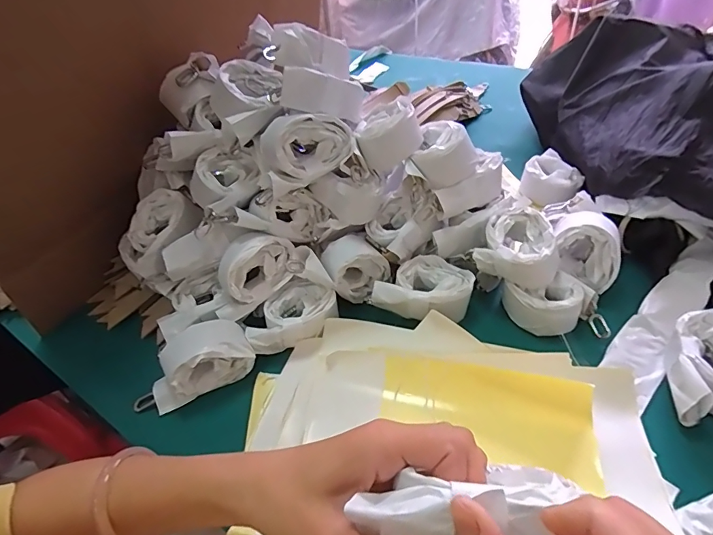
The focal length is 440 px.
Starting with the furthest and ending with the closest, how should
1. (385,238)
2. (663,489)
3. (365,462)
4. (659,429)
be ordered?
(385,238) → (659,429) → (663,489) → (365,462)

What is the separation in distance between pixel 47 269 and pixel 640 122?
0.848 m

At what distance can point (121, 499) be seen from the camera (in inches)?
10.63

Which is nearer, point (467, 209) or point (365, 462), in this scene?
point (365, 462)

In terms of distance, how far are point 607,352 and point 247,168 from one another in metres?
0.478

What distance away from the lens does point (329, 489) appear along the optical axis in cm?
20.6

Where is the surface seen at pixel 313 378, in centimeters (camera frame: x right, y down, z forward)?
(-4.9, 12.6, 49.8)

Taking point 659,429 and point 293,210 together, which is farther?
point 293,210

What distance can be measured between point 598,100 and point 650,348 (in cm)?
43.5

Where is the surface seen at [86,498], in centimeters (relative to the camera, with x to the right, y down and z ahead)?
(-17.3, 14.8, 28.0)

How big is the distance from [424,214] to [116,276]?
0.466m

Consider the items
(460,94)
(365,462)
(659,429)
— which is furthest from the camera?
(460,94)

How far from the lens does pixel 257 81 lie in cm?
55.8

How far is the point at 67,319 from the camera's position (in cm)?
61.2

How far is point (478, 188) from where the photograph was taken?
539 millimetres

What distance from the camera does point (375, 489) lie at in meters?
0.212

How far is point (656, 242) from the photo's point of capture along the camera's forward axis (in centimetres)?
56.0

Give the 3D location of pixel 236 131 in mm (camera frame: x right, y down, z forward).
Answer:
(-141, -159, 512)

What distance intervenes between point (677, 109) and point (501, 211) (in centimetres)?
32.3

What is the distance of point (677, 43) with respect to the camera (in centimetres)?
75.3

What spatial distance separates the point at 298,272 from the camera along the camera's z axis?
514mm

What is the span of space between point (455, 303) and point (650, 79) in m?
0.499

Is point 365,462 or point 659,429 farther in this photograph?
point 659,429
